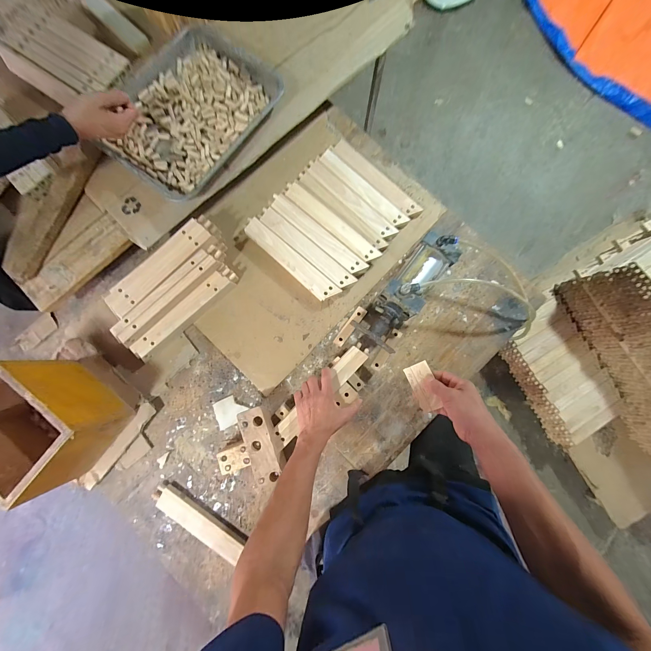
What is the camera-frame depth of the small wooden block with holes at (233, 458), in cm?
62.9
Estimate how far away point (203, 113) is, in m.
0.660
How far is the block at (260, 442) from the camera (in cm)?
62.2
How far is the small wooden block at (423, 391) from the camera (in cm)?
52.6
